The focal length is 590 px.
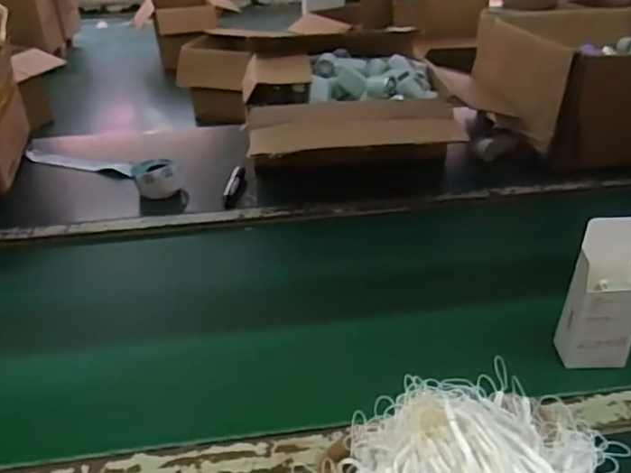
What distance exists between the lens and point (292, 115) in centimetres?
93.4

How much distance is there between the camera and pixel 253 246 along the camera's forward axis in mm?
1051

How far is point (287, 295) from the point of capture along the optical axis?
1.074 metres

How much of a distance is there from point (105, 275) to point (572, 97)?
777 millimetres

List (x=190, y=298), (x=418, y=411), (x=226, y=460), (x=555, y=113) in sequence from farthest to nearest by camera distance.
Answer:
1. (x=190, y=298)
2. (x=555, y=113)
3. (x=226, y=460)
4. (x=418, y=411)

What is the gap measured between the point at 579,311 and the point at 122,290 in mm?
682

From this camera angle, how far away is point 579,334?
583mm

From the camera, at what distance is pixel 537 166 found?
100.4cm

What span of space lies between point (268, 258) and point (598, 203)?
0.552 meters

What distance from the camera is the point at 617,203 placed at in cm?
88.6

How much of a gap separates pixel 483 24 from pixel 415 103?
0.319 metres

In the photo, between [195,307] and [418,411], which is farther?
[195,307]

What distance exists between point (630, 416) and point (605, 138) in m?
0.549

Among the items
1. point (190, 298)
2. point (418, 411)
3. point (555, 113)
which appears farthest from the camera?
point (190, 298)

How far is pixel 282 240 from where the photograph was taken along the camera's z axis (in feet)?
3.430

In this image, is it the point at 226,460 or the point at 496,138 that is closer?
the point at 226,460

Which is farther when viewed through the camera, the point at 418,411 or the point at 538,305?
the point at 538,305

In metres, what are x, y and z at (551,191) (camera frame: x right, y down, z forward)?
(0.369, -0.070, 0.917)

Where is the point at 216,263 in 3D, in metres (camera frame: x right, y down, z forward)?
(-0.173, 0.046, 1.037)

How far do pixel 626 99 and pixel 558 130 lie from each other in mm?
112

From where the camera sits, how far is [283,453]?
530mm

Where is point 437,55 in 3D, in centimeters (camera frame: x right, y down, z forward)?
(51.5, -76.5, 248.9)

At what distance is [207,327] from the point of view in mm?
1051
